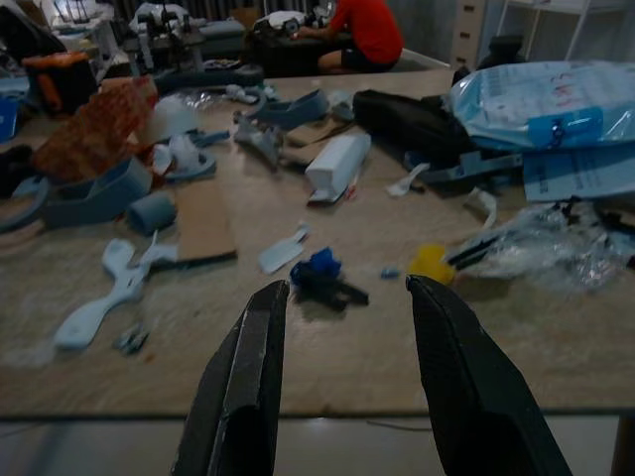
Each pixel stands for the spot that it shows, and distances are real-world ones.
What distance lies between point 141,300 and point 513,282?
0.243 meters

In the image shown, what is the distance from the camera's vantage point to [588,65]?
0.389 m

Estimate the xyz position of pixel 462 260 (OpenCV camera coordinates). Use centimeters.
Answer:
(9.6, 1.8, 26.6)

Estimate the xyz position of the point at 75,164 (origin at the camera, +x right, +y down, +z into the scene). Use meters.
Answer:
(-0.238, -0.068, 0.404)

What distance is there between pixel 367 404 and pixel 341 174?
0.746 feet

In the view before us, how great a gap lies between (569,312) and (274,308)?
8.62 inches

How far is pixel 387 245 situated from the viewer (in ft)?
1.022

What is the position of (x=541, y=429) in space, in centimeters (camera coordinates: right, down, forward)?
(3.5, 3.1, 6.4)

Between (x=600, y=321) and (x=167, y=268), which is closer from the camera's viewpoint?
(x=600, y=321)

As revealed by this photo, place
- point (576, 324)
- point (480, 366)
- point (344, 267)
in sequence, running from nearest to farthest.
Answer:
point (480, 366) → point (576, 324) → point (344, 267)

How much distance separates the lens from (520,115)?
373 millimetres

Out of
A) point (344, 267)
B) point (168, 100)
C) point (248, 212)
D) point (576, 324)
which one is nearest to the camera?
point (576, 324)

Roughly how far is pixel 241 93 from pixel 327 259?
0.467 m

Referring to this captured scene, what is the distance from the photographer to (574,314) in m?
0.237

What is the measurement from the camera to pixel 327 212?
35.8 centimetres

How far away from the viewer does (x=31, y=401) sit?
0.699 ft

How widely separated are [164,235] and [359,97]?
0.298 meters

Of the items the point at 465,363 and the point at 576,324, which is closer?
the point at 465,363

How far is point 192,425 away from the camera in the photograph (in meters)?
0.065

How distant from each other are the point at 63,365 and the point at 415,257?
0.228 m

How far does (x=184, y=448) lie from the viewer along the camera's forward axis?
2.41 inches

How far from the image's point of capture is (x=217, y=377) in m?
0.073

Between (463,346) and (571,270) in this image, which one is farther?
(571,270)
